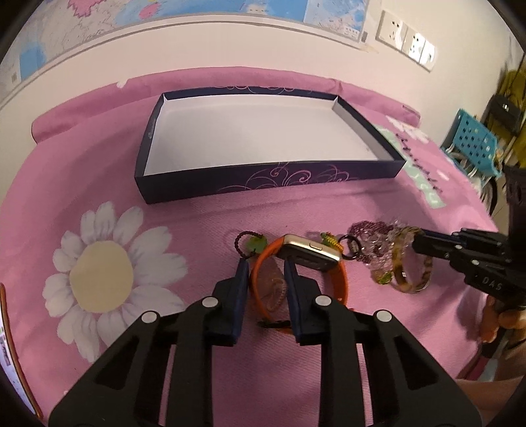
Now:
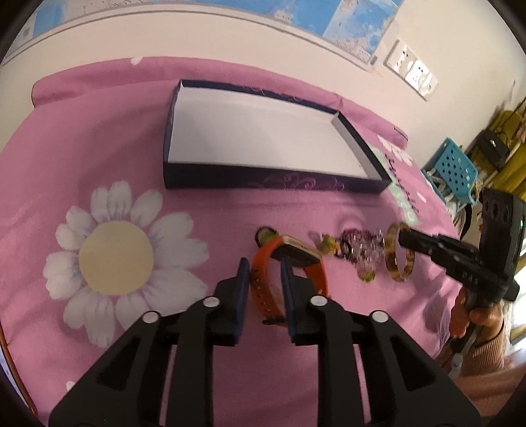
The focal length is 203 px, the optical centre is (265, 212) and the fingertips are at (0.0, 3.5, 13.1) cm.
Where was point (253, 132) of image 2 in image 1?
[240, 131]
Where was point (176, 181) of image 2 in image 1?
[155, 194]
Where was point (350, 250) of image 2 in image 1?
[360, 248]
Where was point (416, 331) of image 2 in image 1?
[445, 337]
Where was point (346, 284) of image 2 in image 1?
[360, 288]
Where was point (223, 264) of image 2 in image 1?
[203, 278]
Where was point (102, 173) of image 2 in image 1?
[90, 197]
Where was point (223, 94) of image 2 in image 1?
[207, 99]
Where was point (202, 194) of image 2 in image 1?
[182, 204]
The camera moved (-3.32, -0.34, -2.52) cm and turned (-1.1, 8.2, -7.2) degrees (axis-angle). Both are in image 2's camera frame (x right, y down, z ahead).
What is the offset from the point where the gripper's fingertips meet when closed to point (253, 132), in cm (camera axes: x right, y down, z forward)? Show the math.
In image 1: (240, 131)
Lens distortion: small
With the camera's turn undone = (240, 131) rotated by (1.1, -8.2, 7.2) degrees = (221, 120)
Shift in x = 221 - 253 = -32 px
Pixels from centre = 221 - 265 = -44 px
Depth = (focal length * move right - pixels from centre * move ahead) / shift = (203 * (-3.32) - (-44) * (-2.52)) / (-32) = (-673.96 - 110.88) / (-32) = -784.84 / (-32) = 24.5 cm
Right of the camera ≈ -1.5 cm
Down from the camera ≈ -10.3 cm
Offset = (right, down, depth) - fingertips = (-1.5, -10.3, 24.5) - (0.0, 3.5, 13.1) = (-1.5, -13.8, 11.4) cm
Would the fingertips close on that exact spot? no
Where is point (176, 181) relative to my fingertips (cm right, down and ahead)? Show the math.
In image 1: (155, 194)
Lens distortion: too large to triangulate
Estimated depth ≈ 15.5 cm
Right of the camera ≈ -7.3 cm
Down from the camera ≈ -2.6 cm
Offset = (right, down, depth) - fingertips = (-7.3, -2.6, 15.5) - (0.0, 3.5, 13.1) = (-7.3, -6.1, 2.4) cm
Would the fingertips close on that exact spot? no
